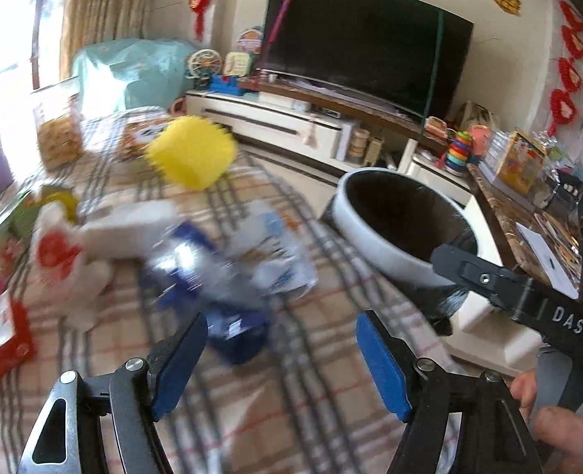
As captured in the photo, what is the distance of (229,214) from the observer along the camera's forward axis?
0.787 ft

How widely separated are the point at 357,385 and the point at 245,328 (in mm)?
87

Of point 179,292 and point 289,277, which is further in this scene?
point 289,277

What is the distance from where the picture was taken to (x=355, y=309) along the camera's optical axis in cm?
18.9

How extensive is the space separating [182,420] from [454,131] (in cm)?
151.8

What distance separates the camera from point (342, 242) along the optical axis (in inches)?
8.86

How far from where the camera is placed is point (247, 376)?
13.7 centimetres

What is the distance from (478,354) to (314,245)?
0.764m

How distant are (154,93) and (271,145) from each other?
90.2cm

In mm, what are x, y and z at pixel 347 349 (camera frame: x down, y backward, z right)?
(79, -163, 40)

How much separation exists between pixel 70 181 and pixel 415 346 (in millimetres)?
454

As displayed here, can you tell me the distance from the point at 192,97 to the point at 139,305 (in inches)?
71.66

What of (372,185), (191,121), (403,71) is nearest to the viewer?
(191,121)

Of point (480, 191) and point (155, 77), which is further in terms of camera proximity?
point (155, 77)

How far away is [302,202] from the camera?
0.875 feet

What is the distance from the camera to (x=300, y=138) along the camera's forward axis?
4.527 ft

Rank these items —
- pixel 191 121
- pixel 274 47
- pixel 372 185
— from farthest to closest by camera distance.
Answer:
pixel 274 47
pixel 372 185
pixel 191 121

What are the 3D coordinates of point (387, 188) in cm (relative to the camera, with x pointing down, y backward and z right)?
(-7.5, -36.3, 14.6)

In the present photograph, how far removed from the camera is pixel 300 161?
1478mm

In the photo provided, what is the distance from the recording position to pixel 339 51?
1163mm

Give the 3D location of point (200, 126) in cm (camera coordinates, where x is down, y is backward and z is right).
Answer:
(-12.2, -24.6, -9.7)

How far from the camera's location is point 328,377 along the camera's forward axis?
0.146 metres

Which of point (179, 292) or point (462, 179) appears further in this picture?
point (462, 179)
